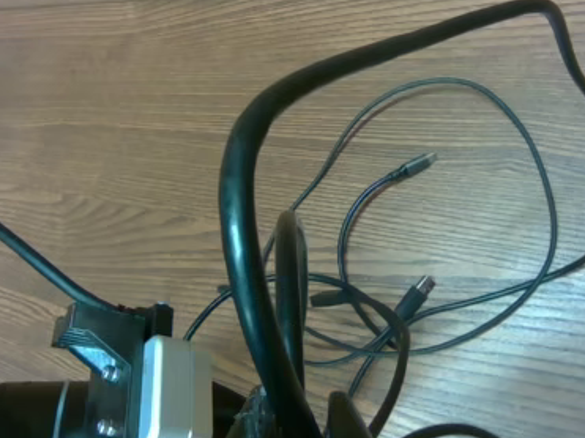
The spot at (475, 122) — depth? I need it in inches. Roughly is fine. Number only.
17
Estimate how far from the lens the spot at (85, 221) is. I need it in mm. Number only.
590
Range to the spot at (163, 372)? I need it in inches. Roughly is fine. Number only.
7
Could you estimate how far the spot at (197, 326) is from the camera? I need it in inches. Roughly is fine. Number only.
19
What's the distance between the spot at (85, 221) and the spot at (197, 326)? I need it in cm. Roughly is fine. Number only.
20
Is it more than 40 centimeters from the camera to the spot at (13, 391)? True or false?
False
